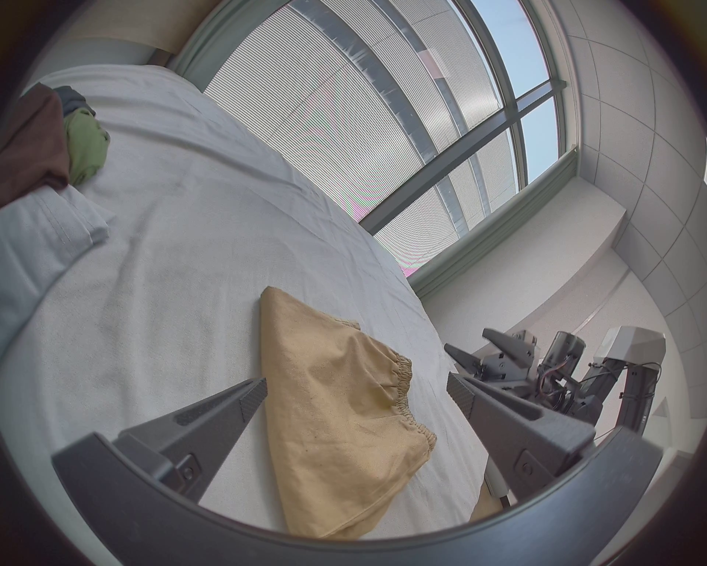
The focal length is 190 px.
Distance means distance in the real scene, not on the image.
The spot at 443,132 lies at a distance from the spot at 254,321 of about 5.3 feet.
Measured from the camera, the spot at 270,416 is 0.4 feet away.
The spot at 452,265 is at a depth of 5.8 feet.
The actual distance between the spot at 270,416 and the spot at 485,179 is close to 6.5 feet.
